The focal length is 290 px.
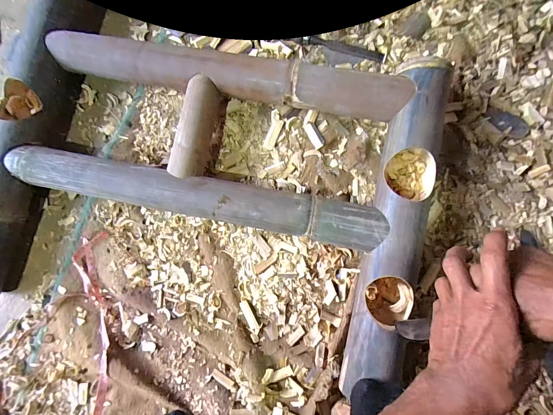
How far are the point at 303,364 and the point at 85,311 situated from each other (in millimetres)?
369

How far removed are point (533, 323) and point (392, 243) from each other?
0.166m

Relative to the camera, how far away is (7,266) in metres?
0.483

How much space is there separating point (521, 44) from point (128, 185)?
677mm

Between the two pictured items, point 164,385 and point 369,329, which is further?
point 164,385

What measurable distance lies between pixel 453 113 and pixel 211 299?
504mm

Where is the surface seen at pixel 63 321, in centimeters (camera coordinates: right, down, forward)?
(-35.3, 18.8, 48.3)

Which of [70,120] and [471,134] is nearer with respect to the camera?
[471,134]

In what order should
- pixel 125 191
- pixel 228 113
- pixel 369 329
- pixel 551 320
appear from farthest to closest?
pixel 228 113 → pixel 125 191 → pixel 369 329 → pixel 551 320

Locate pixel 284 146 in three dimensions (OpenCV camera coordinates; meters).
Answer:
(0.014, -0.106, 0.506)

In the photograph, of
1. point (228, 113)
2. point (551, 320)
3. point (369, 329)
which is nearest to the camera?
point (551, 320)

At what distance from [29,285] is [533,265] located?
28.31 inches

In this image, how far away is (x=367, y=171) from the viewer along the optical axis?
48.8cm

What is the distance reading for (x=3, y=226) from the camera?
0.473m

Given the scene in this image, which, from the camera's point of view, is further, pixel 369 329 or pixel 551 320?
pixel 369 329

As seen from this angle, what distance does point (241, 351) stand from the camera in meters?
0.456

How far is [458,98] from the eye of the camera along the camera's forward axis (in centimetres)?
48.5

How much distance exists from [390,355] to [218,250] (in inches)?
11.73

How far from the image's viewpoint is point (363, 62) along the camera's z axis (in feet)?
1.670

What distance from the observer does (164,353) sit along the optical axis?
0.480 meters

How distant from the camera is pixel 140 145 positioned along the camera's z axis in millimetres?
517

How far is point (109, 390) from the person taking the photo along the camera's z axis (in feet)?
1.533

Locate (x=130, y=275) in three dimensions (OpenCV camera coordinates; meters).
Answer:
(-0.244, 0.113, 0.489)
